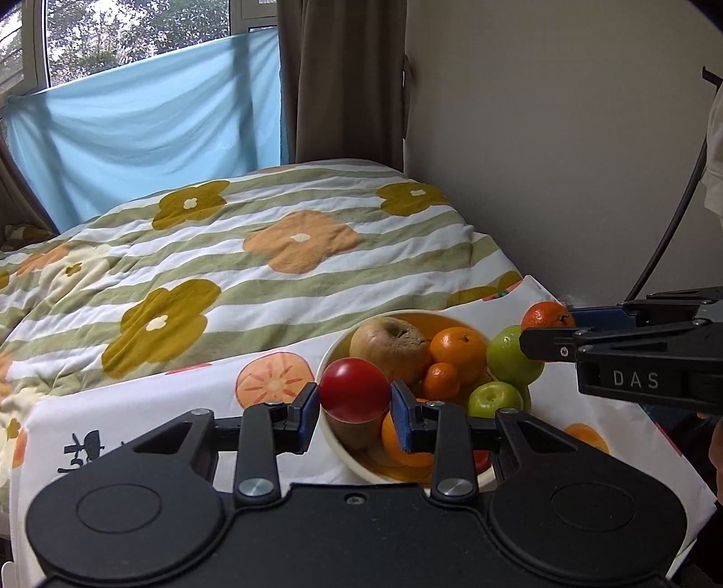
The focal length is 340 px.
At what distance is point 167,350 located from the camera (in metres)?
0.559

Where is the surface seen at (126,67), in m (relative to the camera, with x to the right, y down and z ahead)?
(-0.924, -0.996, 0.838)

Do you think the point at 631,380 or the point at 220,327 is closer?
the point at 631,380

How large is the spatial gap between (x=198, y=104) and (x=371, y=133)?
77.2cm

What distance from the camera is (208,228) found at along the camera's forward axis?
88.3 cm

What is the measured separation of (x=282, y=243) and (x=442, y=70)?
2.838 feet

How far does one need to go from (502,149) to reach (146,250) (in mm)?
1100

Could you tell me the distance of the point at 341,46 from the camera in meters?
1.003

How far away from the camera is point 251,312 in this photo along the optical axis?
64.1 cm

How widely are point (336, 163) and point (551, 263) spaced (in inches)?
33.66

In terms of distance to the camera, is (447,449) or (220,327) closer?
(447,449)

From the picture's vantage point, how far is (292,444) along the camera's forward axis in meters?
0.102

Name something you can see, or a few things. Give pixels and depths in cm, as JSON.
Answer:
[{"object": "red tomato", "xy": [354, 390], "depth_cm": 13.6}, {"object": "bowl", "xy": [332, 437], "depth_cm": 25.4}]

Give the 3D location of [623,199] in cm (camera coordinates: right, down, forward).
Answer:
(61.8, -26.3, 55.7)

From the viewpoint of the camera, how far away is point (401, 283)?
713 mm

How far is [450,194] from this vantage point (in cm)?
118.5

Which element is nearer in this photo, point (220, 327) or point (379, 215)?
point (220, 327)

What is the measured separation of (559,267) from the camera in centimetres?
82.2
